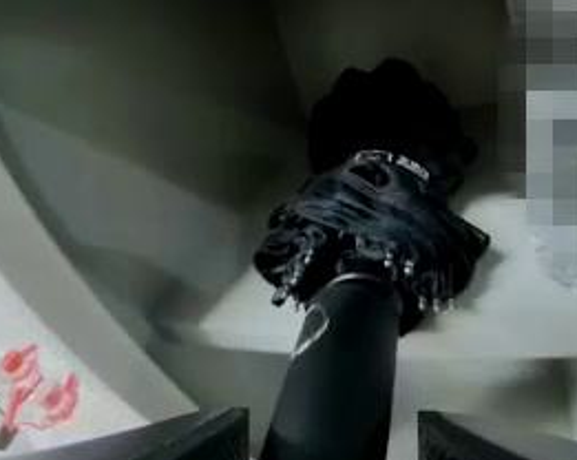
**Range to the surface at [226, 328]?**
0.193 metres

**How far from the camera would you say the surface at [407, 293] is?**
0.130 metres

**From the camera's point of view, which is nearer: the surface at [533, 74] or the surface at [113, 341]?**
the surface at [533, 74]

